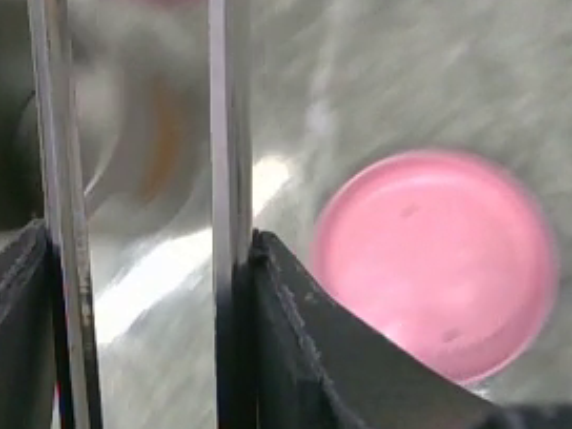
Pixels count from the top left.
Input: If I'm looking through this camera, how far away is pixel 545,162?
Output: 430 mm
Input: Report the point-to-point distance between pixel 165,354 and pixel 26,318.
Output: 346 mm
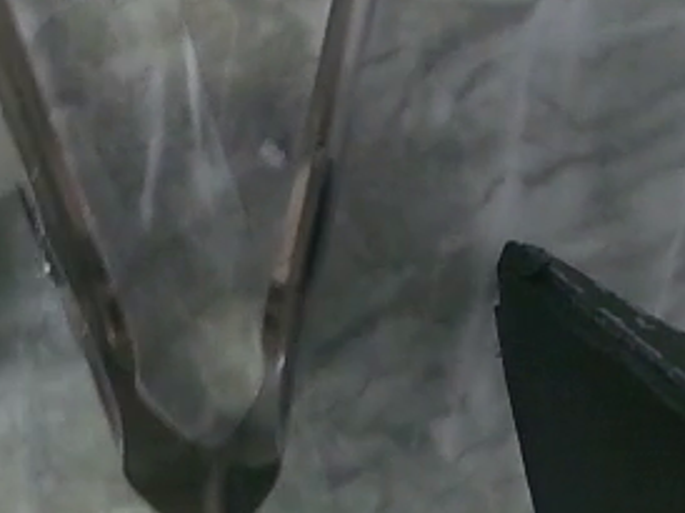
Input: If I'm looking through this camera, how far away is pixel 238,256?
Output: 153 mm
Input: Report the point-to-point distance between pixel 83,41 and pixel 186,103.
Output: 18 mm
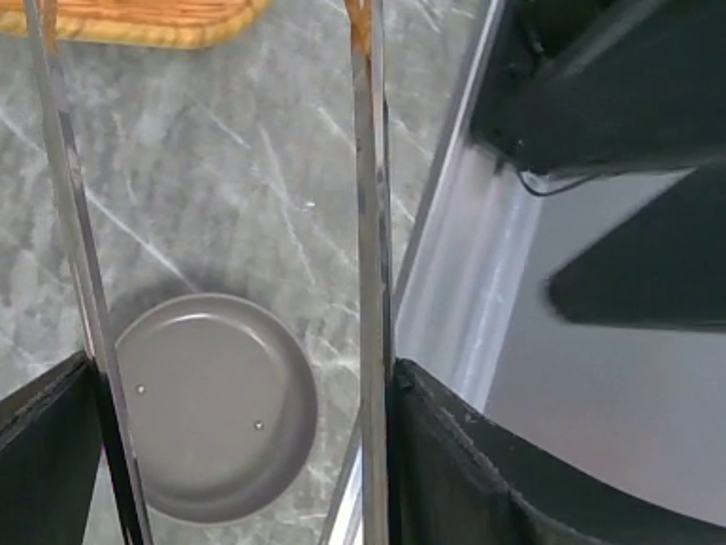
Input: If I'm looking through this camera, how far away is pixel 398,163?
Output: 453 mm
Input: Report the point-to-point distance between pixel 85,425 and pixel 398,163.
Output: 346 mm
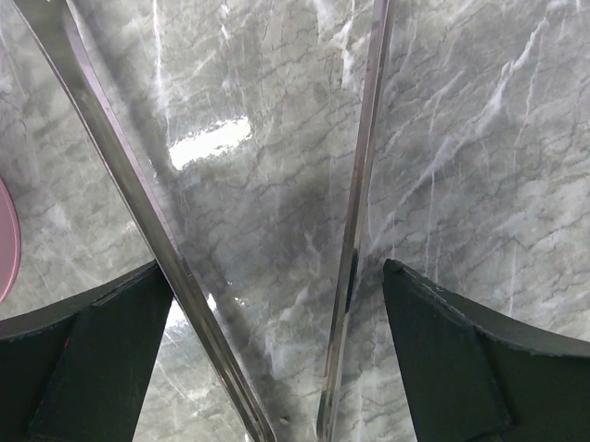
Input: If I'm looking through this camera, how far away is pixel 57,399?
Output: 76 mm
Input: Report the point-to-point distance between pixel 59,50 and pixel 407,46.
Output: 127 mm
